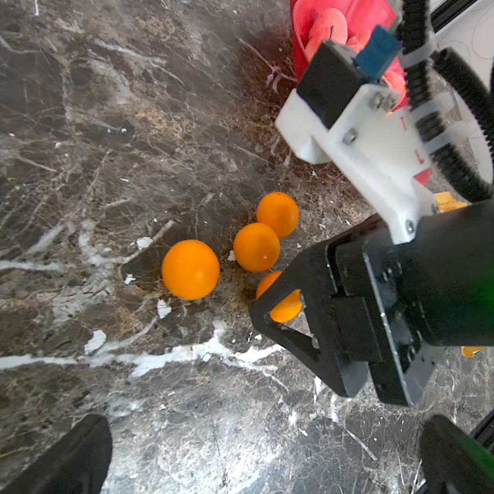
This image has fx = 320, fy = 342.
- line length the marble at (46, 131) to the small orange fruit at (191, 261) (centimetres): 10
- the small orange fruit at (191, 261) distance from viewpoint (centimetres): 18
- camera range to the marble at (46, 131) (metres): 0.18
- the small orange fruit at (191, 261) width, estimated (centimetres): 3
